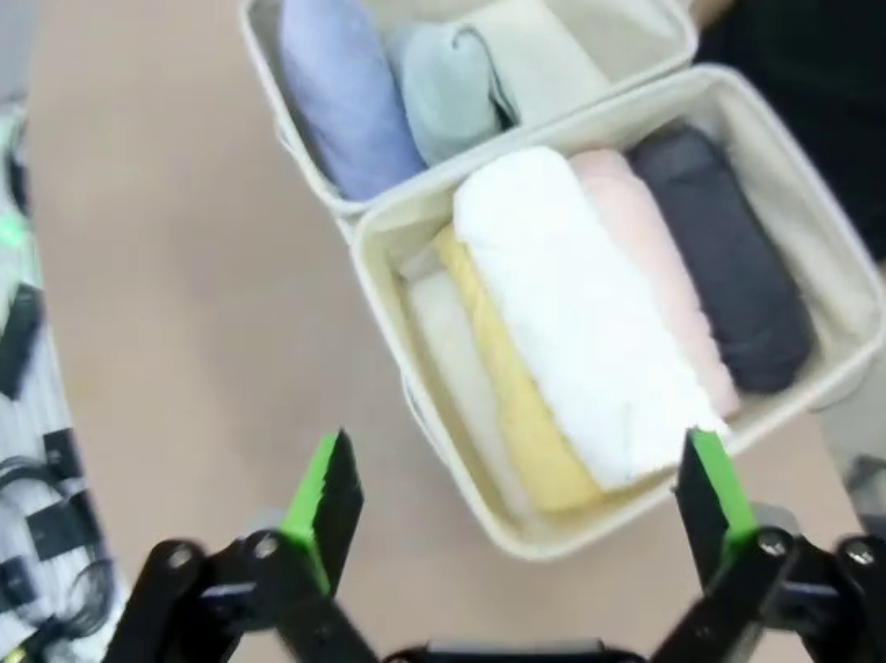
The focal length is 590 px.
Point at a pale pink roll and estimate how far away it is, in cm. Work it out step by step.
Position in the image: (623, 201)
Opposite edges: (593, 151), (738, 401)
Apparent size = sqrt((738 - 593)**2 + (401 - 151)**2) = 289 px
Physical size ~ 20.6 cm
Depth = focal length * physical size / apparent size = 590 * 20.6 / 289 = 42.1 cm
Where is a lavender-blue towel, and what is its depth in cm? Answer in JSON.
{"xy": [335, 67], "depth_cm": 38.2}
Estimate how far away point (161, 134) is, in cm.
50.4
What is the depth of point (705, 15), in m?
0.63
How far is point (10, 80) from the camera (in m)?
1.42
